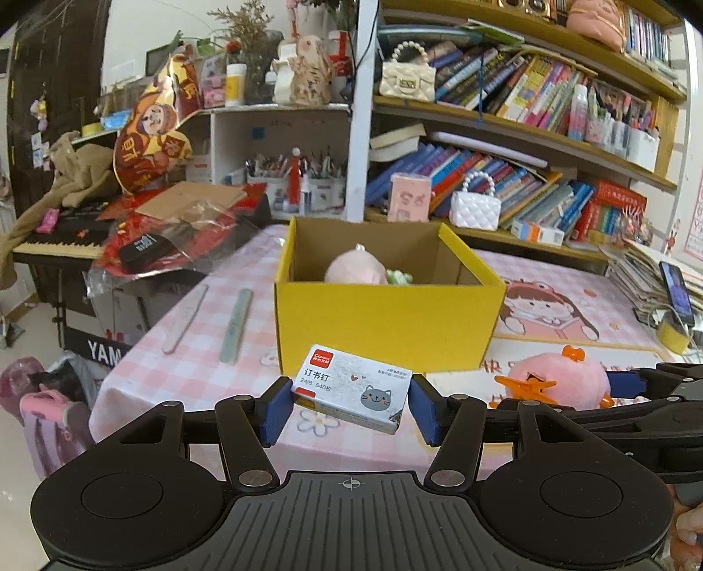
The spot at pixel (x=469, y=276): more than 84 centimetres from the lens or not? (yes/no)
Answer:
no
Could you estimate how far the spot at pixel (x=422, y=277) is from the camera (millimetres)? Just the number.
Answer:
526
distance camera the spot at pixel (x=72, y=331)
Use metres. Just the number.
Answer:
0.877
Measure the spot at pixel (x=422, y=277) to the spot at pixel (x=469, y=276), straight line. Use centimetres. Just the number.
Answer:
13.9
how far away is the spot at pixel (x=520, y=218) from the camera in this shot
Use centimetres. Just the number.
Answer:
75.6
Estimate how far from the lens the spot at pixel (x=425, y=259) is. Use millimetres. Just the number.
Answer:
511
